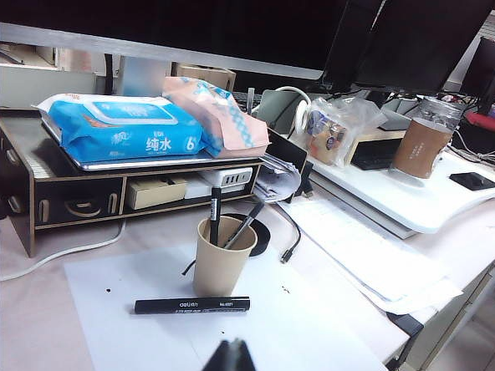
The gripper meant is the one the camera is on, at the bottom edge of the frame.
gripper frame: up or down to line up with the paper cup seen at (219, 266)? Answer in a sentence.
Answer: In the gripper's own frame, pointing straight at the paper cup seen at (219, 266) requires the gripper to move down.
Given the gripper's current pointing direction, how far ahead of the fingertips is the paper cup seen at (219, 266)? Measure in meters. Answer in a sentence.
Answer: The remaining forward travel before the fingers are even with the paper cup seen at (219, 266) is 0.290 meters.
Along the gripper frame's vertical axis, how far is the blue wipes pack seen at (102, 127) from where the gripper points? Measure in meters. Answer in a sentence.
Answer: The gripper's vertical error to the blue wipes pack seen at (102, 127), expressed in its own frame, is 0.066 meters down.
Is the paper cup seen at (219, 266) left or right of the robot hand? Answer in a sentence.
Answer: To grasp the paper cup seen at (219, 266), the jaws have to slide left.
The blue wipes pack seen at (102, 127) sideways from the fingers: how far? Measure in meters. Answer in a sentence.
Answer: Centering the tool tip on the blue wipes pack seen at (102, 127) calls for a sideways translation of 0.201 meters to the left.
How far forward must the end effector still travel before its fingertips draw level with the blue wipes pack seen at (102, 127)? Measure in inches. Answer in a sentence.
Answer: The gripper's remaining advance to be level with the blue wipes pack seen at (102, 127) is 15.1 inches.
